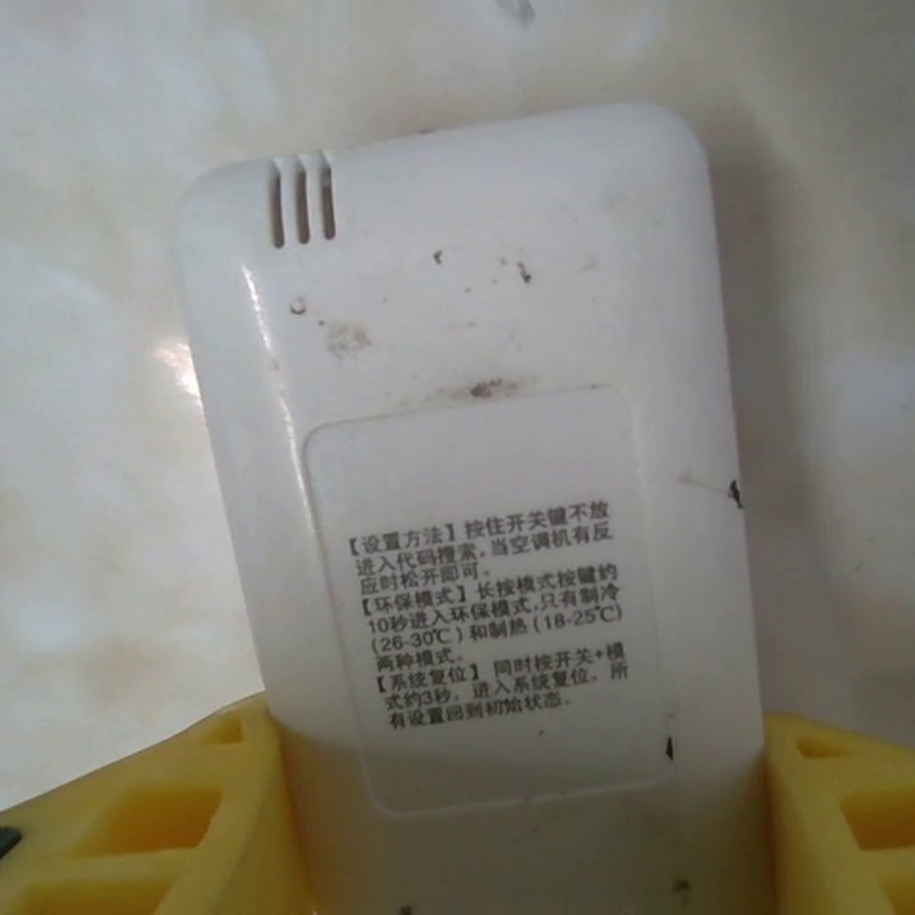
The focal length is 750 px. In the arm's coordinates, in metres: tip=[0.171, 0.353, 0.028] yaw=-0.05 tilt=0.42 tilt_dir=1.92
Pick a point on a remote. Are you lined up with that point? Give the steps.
Remote: pixel (471, 439)
Where the gripper would land: (514, 748)
Offset right in the image ≈ -0.001 m
Offset up in the image ≈ 0.040 m
Image right, in the arm's axes = (cos(yaw), sin(yaw)) = (cos(-0.05), sin(-0.05)) = (0.999, -0.050)
Image up, in the arm's axes = (-sin(yaw), cos(yaw)) = (0.050, 0.999)
Move = offset right × image right + offset up × image up = -0.001 × (0.999, -0.050) + 0.040 × (0.050, 0.999) = (0.001, 0.040) m
Goal = tip + move = (0.171, 0.353) + (0.001, 0.040) = (0.172, 0.393) m
Length of the move = √(0.001² + 0.040²) = 0.040 m
Lined up (within 0.02 m)? 0.040 ≥ 0.02, so no
